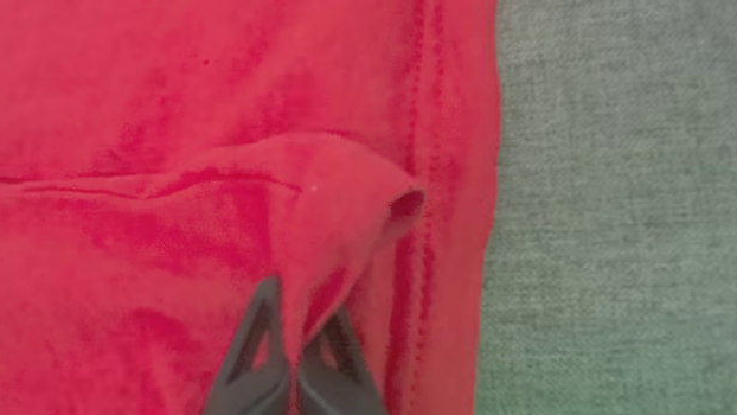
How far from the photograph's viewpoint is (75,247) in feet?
0.392

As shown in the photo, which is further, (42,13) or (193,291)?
(42,13)

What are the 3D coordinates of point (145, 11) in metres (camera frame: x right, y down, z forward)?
(-0.055, -0.049, 0.138)

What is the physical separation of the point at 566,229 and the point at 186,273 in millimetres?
74

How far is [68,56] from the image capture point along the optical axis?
0.454ft

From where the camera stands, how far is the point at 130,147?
5.07 inches

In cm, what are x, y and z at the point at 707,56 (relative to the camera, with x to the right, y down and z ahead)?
(6.5, -2.9, 12.1)

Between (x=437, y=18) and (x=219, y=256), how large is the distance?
0.220 ft

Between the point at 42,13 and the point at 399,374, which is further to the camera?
the point at 42,13

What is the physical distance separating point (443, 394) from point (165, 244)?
0.200 ft

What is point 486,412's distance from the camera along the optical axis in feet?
0.371

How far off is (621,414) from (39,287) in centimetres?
11.6

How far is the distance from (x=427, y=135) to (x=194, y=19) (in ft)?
0.208

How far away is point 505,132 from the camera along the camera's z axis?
0.123 m

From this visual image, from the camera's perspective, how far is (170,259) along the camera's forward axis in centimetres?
11.5

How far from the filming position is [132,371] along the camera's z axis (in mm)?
116

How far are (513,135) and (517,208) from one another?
0.015m

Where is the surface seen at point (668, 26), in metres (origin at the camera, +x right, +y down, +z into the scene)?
(0.059, -0.036, 0.124)

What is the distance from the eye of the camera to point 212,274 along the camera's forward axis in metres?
0.112

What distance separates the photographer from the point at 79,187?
12.6 centimetres
